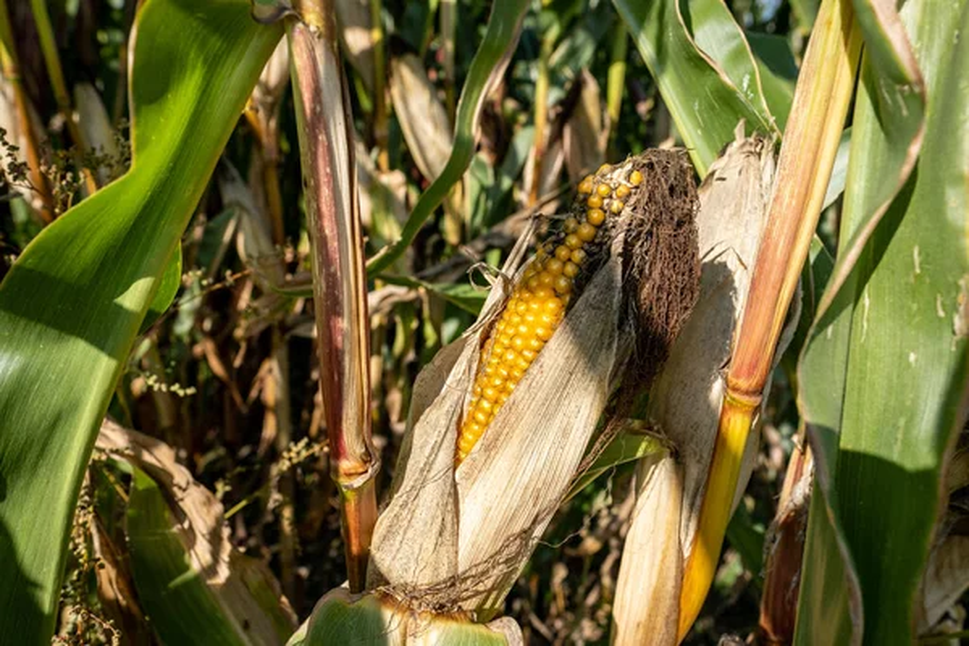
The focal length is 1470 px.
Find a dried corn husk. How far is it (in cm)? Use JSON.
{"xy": [530, 430], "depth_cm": 59.6}
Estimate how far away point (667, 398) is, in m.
0.637
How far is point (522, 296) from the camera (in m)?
0.606
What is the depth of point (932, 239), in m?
0.506
